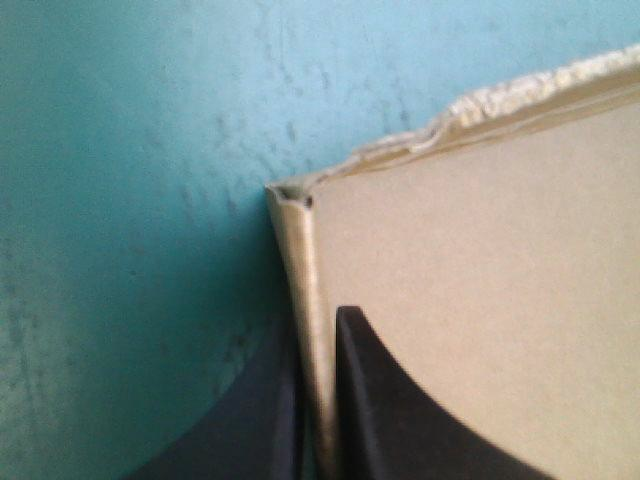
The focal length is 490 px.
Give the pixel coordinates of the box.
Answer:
(471,299)

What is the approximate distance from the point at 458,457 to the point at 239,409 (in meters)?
0.033

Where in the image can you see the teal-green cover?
[130, 251]

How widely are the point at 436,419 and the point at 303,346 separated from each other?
33mm

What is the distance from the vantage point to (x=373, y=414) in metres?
0.073

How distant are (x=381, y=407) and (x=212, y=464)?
2.7cm

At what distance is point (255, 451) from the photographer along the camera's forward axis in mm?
64

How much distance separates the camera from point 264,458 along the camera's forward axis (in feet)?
0.205

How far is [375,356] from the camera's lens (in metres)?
0.092

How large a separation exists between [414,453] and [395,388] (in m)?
0.018

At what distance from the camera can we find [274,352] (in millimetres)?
95

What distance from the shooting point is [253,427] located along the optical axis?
71 mm

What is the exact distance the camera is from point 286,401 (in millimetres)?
79

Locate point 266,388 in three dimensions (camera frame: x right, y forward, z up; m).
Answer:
(-0.008, 0.082, -0.029)

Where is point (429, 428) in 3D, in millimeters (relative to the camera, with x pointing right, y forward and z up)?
(16, 69, -30)

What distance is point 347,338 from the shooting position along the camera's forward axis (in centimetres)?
9.9
